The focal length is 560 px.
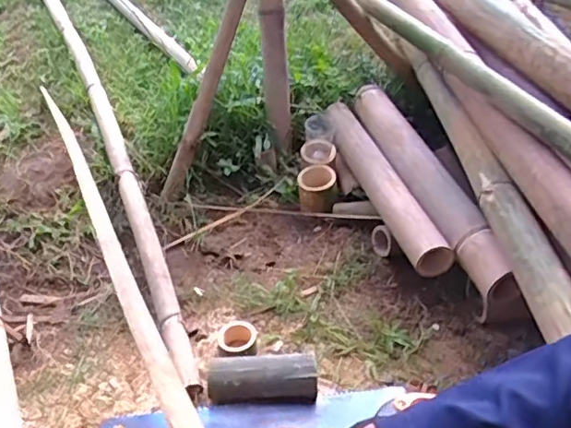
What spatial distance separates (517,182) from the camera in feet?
2.926

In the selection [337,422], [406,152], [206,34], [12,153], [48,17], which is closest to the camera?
[337,422]

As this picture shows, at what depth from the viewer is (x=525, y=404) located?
363 millimetres

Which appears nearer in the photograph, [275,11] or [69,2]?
[275,11]

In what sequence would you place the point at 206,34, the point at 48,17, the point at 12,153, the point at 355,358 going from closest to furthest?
the point at 355,358 < the point at 12,153 < the point at 206,34 < the point at 48,17

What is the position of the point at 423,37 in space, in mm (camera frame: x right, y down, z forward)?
(265, -340, 1094)

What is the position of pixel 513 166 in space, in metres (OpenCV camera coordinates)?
(0.357, -0.075, 0.900)

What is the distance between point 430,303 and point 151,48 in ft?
3.592

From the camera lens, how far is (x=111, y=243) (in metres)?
0.692

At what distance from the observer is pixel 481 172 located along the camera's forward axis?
0.948 meters

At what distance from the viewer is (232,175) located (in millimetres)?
1310

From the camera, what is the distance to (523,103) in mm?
891

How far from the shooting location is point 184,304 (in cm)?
101.5

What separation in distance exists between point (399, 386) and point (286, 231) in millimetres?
429

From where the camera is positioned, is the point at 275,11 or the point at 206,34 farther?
the point at 206,34

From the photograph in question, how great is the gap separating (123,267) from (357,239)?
2.003 ft

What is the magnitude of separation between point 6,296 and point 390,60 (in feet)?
3.188

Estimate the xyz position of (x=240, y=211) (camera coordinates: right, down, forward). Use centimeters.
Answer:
(-9.9, -0.5, 122.5)

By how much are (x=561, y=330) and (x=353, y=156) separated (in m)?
0.582

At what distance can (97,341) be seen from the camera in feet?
3.187

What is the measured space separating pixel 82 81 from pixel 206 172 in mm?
513

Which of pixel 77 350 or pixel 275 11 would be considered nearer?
pixel 77 350

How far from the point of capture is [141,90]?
1450mm
